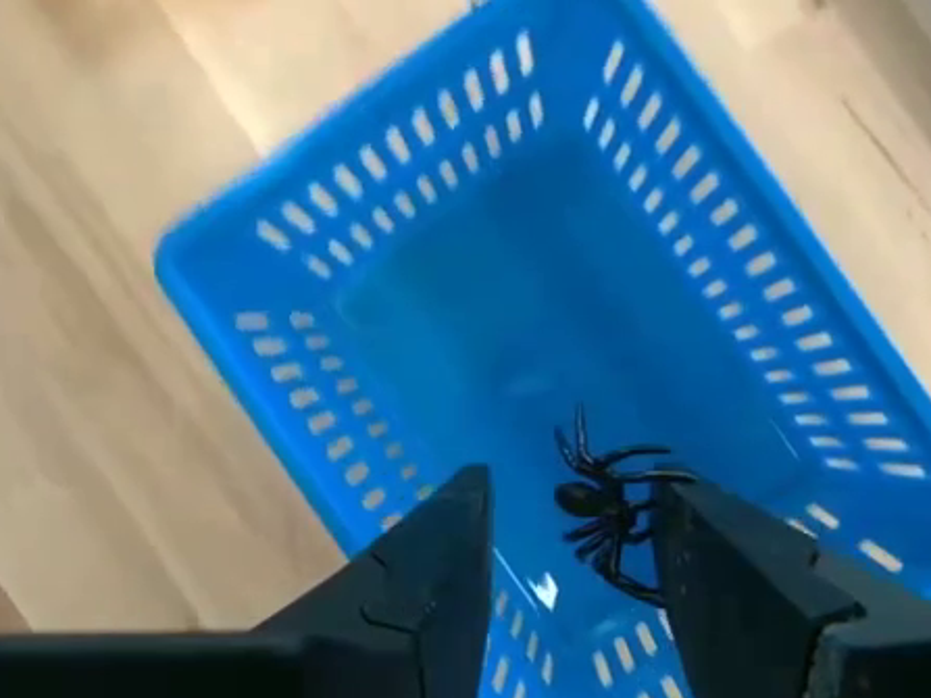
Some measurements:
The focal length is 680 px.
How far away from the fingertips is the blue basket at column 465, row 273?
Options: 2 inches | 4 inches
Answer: 4 inches
